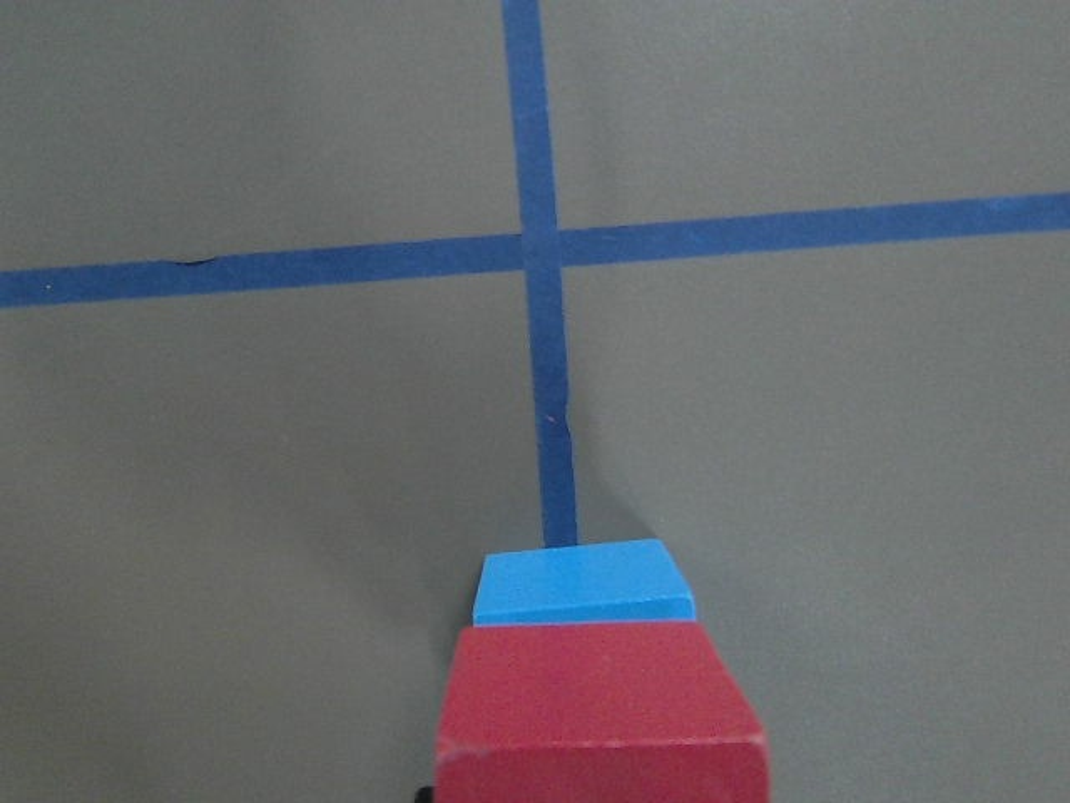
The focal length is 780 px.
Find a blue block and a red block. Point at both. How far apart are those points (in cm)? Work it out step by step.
Blue block: at (626, 581), depth ≈ 18.6 cm
Red block: at (622, 711), depth ≈ 12.4 cm
Offset in the image plane ≈ 1.0 cm
Depth offset = 18.6 - 12.4 = 6.2 cm
Distance = √(offset in the image plane² + depth offset²) = √(1.0² + 6.2²) = 6.3 cm
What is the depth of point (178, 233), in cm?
21.3
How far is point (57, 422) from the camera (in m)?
0.219
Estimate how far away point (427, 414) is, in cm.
21.8
